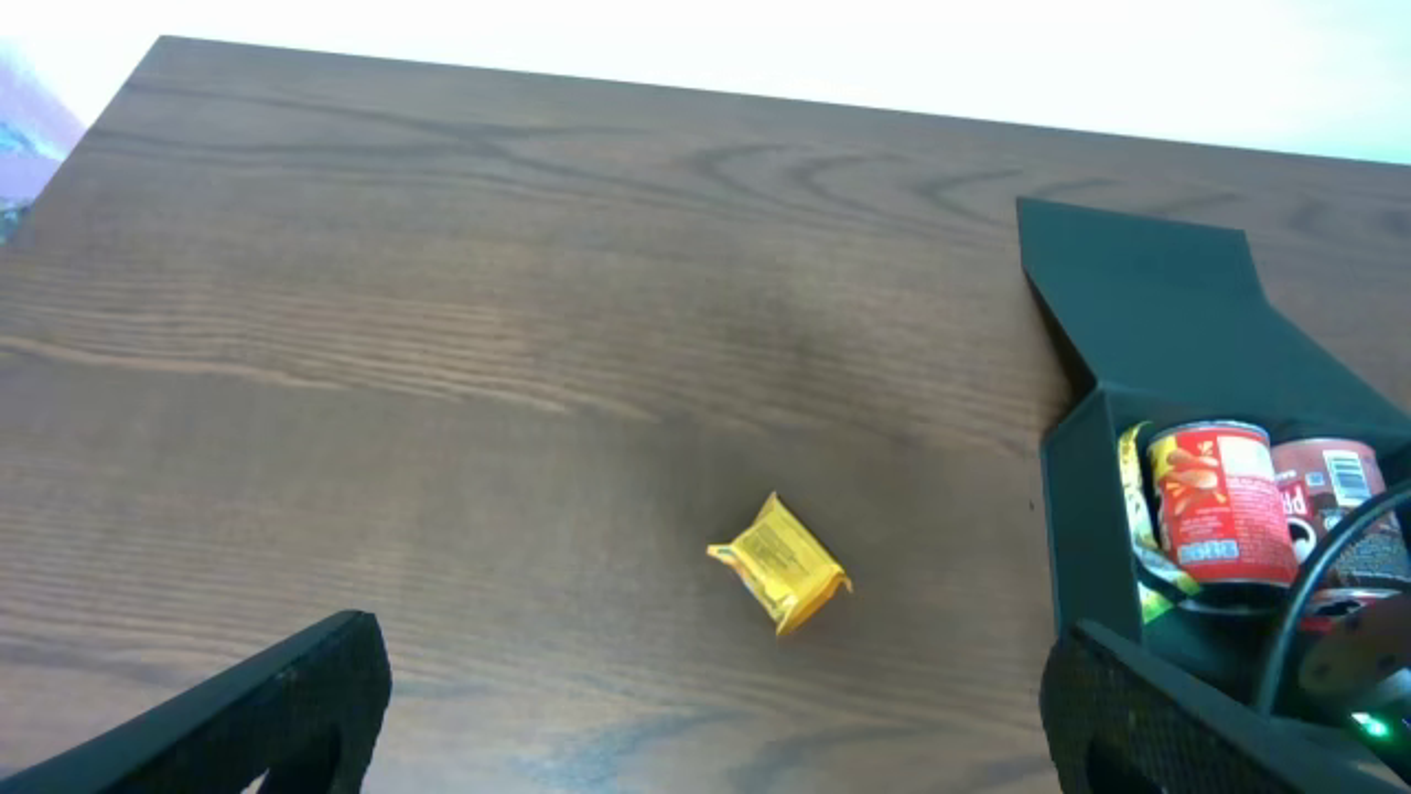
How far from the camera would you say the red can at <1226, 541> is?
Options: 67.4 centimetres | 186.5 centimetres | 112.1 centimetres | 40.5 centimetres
40.5 centimetres
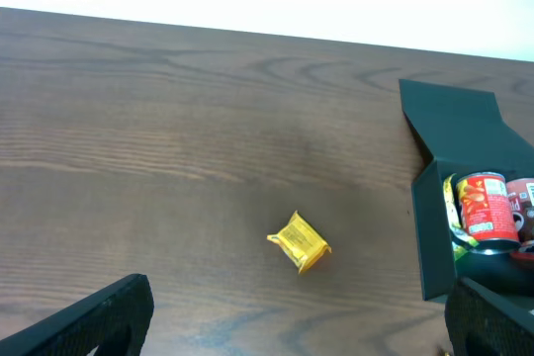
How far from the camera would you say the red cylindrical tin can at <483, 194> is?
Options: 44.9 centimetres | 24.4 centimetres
44.9 centimetres
